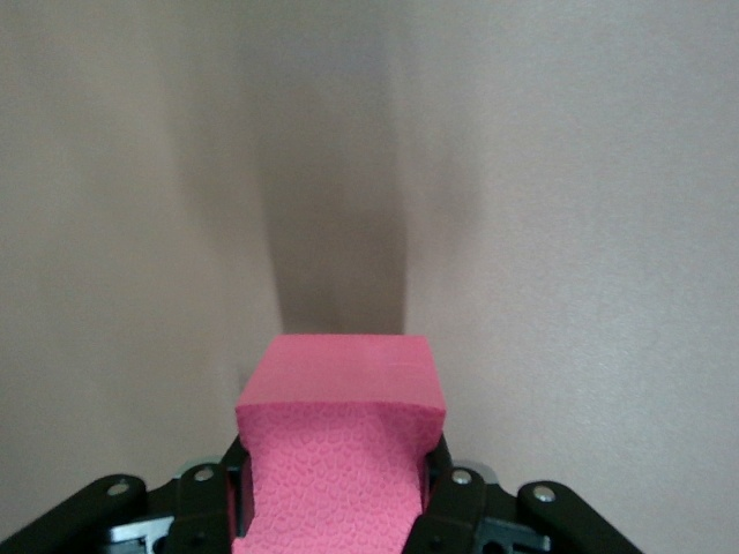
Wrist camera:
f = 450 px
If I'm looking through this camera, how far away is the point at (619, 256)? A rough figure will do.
approximately 8 inches
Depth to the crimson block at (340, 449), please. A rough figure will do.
approximately 5 inches
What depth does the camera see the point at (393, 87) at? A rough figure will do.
approximately 8 inches
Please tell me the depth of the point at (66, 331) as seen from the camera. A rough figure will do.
approximately 11 inches
